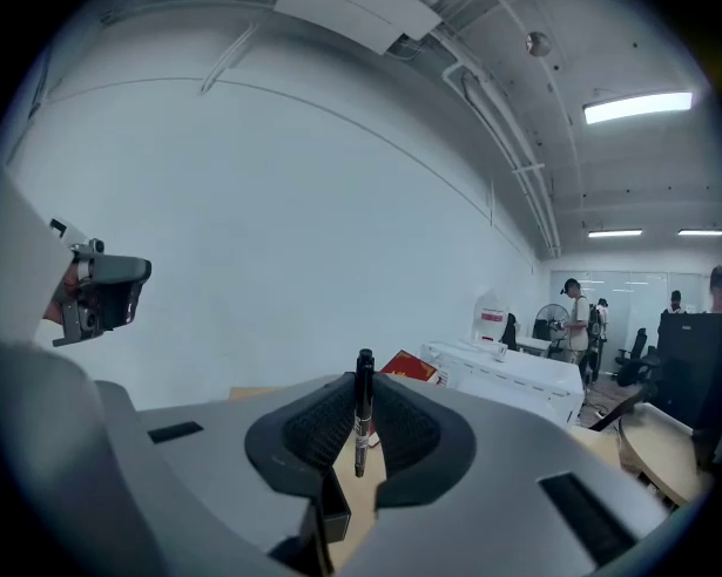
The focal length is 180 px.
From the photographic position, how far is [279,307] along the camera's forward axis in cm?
72.6

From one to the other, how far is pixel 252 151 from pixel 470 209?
5.818ft

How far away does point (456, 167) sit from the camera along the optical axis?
1.35 meters

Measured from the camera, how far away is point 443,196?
1.24m

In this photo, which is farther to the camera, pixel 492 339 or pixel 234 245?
pixel 492 339

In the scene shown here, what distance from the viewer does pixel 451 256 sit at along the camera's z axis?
1.31m

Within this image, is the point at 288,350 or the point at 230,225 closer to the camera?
the point at 230,225

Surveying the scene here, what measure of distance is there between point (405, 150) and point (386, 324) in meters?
1.18

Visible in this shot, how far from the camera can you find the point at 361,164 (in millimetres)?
872

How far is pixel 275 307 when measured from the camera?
71.6 centimetres

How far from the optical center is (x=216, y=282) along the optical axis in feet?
1.93

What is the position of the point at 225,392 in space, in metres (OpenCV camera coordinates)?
(-0.592, 0.459, 0.604)

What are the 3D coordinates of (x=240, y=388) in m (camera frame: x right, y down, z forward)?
(-0.427, 0.357, 0.510)

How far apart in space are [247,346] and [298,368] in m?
0.26

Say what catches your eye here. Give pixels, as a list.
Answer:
- black pen [362,409]

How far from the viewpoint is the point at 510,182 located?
2105mm

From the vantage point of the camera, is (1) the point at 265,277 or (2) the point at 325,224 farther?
(2) the point at 325,224

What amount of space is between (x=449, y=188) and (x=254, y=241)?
1489 mm
